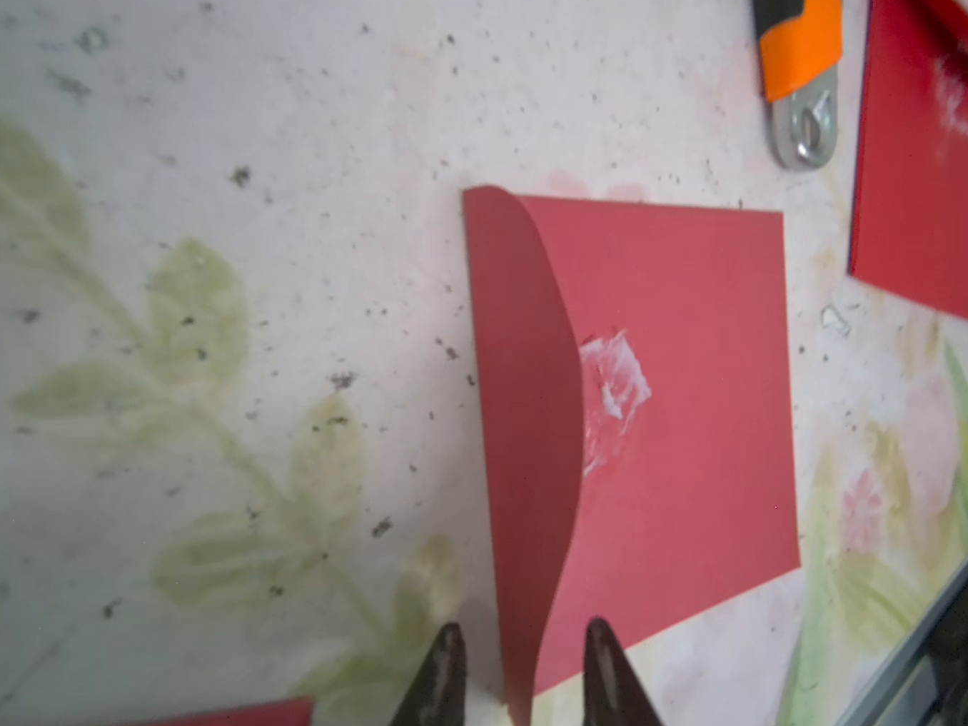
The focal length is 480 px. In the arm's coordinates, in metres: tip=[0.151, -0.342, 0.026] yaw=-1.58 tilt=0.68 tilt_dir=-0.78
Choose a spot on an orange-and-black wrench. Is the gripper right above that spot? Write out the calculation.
Orange-and-black wrench: pixel (799, 7)
Spot straight below the gripper: (508, 633)
Gap right in the picture ≈ 0.087 m
Gap up in the picture ≈ 0.149 m
Picture right, in the arm's axes = (cos(yaw), sin(yaw)) = (cos(-1.58), sin(-1.58)) = (-0.009, -1.000)
Picture up, in the arm's axes = (-sin(yaw), cos(yaw)) = (1.000, -0.009)
Move = gap right × picture right + gap up × picture up = 0.087 × (-0.009, -1.000) + 0.149 × (1.000, -0.009) = (0.148, -0.088) m
New position = tip + move = (0.151, -0.342) + (0.148, -0.088) = (0.299, -0.430) m
Length of the move = √(0.148² + (-0.088)²) = 0.172 m
Lined up (within 0.02 m)? 0.172 ≥ 0.02, so no
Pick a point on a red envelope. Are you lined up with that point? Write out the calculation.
Red envelope: pixel (627, 302)
Spot straight below the gripper: (508, 633)
Gap right in the picture ≈ 0.037 m
Gap up in the picture ≈ 0.068 m
Picture right, in the arm's axes = (cos(yaw), sin(yaw)) = (cos(-1.58), sin(-1.58)) = (-0.009, -1.000)
Picture up, in the arm's axes = (-sin(yaw), cos(yaw)) = (1.000, -0.009)
Move = gap right × picture right + gap up × picture up = 0.037 × (-0.009, -1.000) + 0.068 × (1.000, -0.009) = (0.068, -0.038) m
New position = tip + move = (0.151, -0.342) + (0.068, -0.038) = (0.219, -0.380) m
Length of the move = √(0.068² + (-0.038)²) = 0.078 m
Lined up (within 0.02 m)? 0.078 ≥ 0.02, so no
